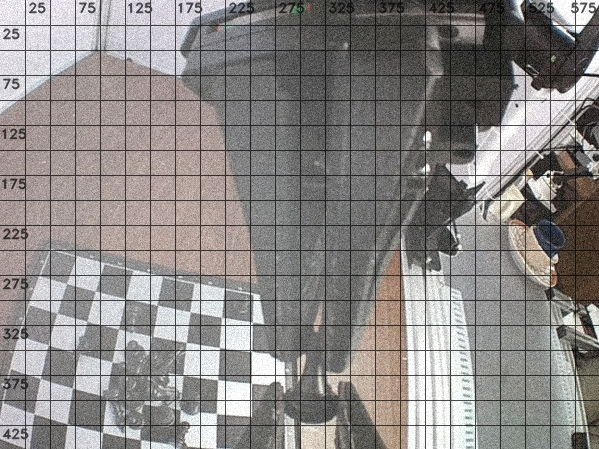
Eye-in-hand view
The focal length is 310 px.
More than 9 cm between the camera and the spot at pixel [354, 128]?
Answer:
No.
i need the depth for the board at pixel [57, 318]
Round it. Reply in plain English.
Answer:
Looks like 22 cm.
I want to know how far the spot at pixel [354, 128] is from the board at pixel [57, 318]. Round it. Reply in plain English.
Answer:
roughly 30 cm
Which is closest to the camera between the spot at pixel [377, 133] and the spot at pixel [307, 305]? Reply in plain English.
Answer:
The spot at pixel [377, 133] is closer to the camera.
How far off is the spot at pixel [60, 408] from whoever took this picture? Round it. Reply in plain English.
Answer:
Looks like 18 cm.
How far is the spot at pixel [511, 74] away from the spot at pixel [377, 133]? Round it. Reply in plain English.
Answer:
Somewhere around 5 cm.
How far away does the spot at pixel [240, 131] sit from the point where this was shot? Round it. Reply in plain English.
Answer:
I'd say 7 cm.
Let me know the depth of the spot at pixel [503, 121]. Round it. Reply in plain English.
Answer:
Depth: 33 cm.
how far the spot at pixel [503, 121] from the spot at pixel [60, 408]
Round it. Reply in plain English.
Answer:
Close to 55 cm.
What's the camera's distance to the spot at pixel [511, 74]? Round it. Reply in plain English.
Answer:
I'd say 7 cm.
